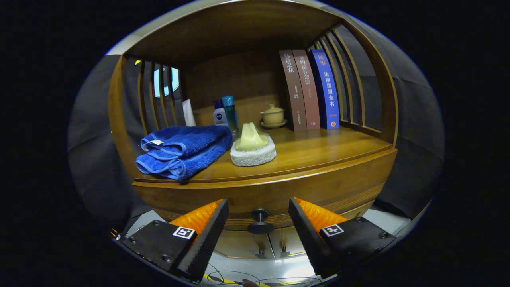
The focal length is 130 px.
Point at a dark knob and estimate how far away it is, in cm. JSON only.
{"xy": [261, 214], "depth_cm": 15.5}
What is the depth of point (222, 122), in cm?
42.5
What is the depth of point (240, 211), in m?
0.166
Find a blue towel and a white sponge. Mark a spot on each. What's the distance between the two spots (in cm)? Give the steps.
Blue towel: at (183, 148), depth ≈ 17.8 cm
White sponge: at (254, 158), depth ≈ 18.3 cm
Difference across the image ≈ 11.0 cm
Depth difference = 18.3 − 17.8 = 0.5 cm
Straight-line distance = √(difference across the image² + depth difference²) = √(11.0² + 0.5²) = 11.0 cm
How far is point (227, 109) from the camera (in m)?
0.377
